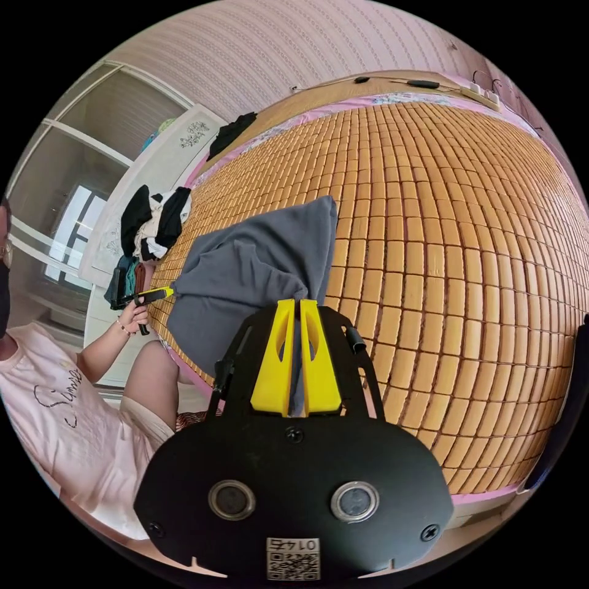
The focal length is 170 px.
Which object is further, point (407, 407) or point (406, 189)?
point (406, 189)

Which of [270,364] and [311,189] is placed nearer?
[270,364]

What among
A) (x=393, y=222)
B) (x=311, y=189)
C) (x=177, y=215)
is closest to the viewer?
(x=393, y=222)

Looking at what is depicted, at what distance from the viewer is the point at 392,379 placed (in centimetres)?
14.1

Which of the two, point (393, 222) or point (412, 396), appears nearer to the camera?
point (412, 396)

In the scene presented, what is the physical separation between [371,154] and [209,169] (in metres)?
1.07

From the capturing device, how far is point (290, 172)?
1.059ft

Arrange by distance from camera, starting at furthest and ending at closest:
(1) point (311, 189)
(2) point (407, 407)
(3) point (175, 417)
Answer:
(3) point (175, 417)
(1) point (311, 189)
(2) point (407, 407)

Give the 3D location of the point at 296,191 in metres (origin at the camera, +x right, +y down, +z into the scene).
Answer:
(0.002, -0.205, 0.290)

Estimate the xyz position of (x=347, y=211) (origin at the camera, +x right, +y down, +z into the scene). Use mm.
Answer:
(73, -125, 218)

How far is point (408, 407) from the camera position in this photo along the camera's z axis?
0.12m

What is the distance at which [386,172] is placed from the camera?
20.1 centimetres

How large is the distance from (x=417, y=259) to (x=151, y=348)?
737mm

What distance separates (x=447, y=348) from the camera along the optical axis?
0.12m

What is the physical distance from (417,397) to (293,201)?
1.111 feet

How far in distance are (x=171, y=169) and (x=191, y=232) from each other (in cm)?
103.6

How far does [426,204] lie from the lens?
0.16 meters

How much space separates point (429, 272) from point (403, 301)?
0.04 metres

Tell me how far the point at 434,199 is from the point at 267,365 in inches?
10.34

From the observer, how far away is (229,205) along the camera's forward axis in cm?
43.5

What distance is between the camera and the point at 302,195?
27.8 centimetres

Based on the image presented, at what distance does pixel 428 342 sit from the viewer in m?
0.13

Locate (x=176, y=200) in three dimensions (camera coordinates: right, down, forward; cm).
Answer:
(-52.0, -43.4, 56.8)
